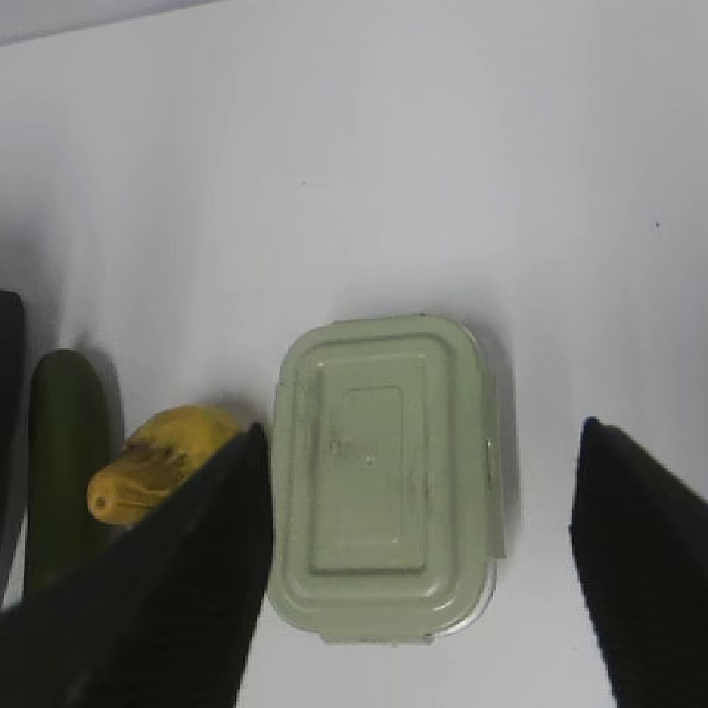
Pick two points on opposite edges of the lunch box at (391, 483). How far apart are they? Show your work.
Real span ≈ 14.3 cm
Edges: (389, 641), (394, 316)
Span in the image = √((394 − 389)² + (641 − 316)²) = 325 px
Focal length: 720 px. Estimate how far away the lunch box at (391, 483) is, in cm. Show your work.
Distance from the camera = focal length × real span ÷ span in the image = 720 × 14.3 ÷ 325 = 31.7 cm
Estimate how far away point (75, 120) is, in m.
0.527
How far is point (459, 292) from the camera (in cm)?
40.5
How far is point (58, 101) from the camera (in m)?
0.540
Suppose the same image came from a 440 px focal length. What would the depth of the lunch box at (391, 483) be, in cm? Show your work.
Distance from the camera = focal length × real span ÷ span in the image = 440 × 14.3 ÷ 325 = 19.4 cm
